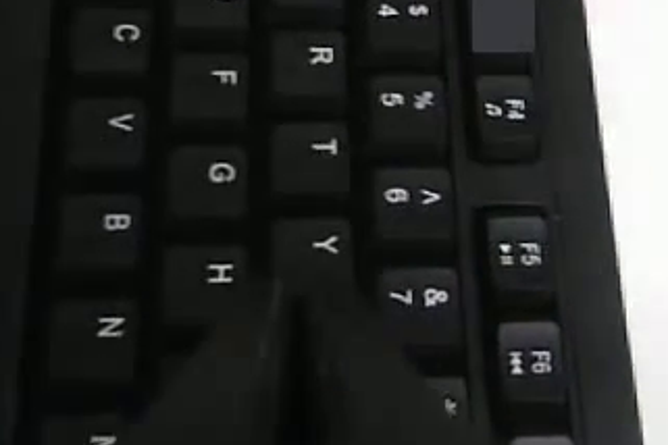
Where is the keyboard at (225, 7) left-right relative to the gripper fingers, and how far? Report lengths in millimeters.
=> left by 11 mm
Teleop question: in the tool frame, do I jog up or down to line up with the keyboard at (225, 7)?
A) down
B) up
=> B
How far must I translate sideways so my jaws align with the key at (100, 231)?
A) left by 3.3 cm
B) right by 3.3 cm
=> A
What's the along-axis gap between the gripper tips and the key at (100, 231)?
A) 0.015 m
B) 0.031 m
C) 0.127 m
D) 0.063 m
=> D
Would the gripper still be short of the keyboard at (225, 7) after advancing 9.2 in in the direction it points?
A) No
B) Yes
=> A
